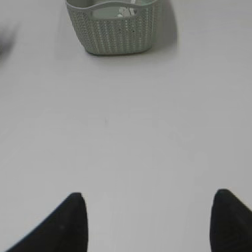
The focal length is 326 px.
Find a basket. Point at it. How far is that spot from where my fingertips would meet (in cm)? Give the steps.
Where the fingertips would meet: at (150, 216), depth ~ 12.1 cm
Basket: at (116, 30), depth ~ 49.4 cm
Forward = object depth - fingertip depth = 49.4 - 12.1 = 37.3 cm
Right of the fingertips ~ -5.5 cm
Down from the fingertips ~ -20.0 cm
Straight-line distance = sqrt(forward**2 + right**2 + down**2) = sqrt(37.3**2 + (-5.5)**2 + (-20.0)**2) = 42.7 cm
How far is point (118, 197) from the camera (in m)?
0.379
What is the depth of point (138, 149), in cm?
42.1
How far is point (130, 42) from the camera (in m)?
0.517
